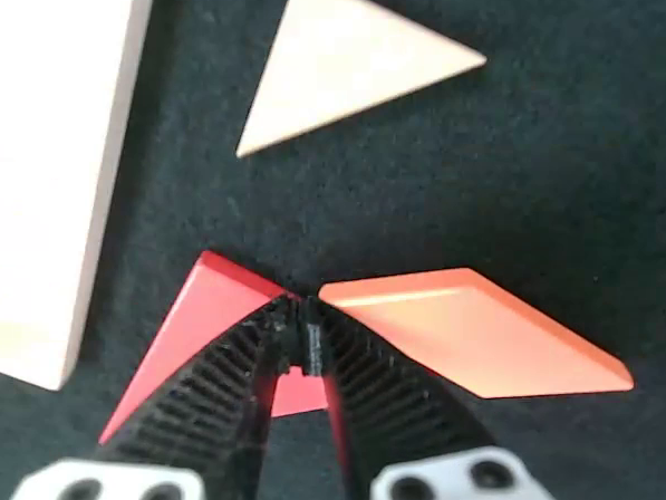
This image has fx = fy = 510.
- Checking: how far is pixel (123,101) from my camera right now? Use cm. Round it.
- It's about 10 cm away.
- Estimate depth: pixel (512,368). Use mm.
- Close to 123 mm.
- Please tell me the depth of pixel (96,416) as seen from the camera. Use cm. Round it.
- Estimated at 16 cm.
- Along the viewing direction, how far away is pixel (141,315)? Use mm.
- I'd estimate 132 mm.
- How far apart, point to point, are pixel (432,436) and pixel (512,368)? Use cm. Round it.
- Roughly 4 cm in a straight line.
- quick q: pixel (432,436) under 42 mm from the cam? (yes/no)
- no
